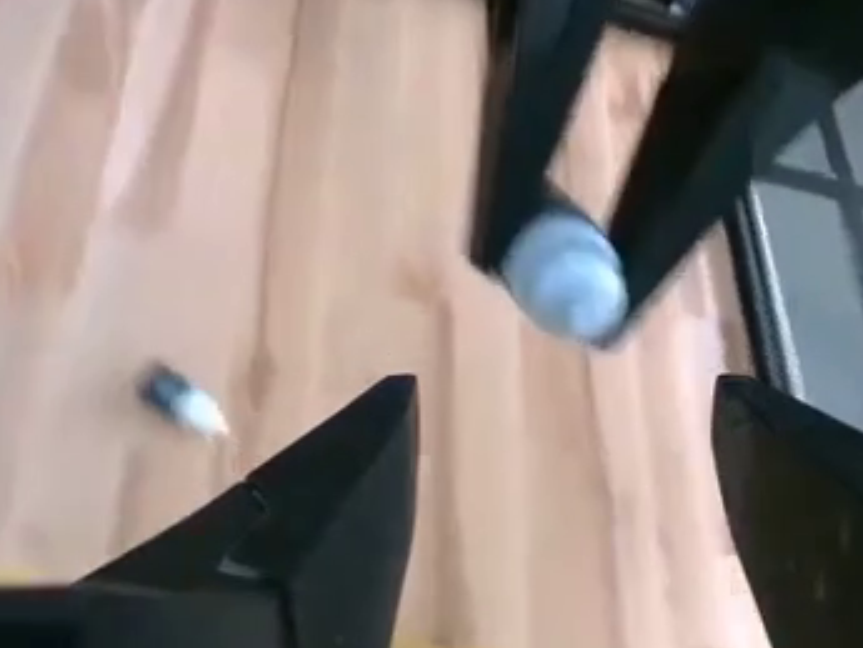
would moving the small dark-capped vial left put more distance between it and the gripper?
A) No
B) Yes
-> B
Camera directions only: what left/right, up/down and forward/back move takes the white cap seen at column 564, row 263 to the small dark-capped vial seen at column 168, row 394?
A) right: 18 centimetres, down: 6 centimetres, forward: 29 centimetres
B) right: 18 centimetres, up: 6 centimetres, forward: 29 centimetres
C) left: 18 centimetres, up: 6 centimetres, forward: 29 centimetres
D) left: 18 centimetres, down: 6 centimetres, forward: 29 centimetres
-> D
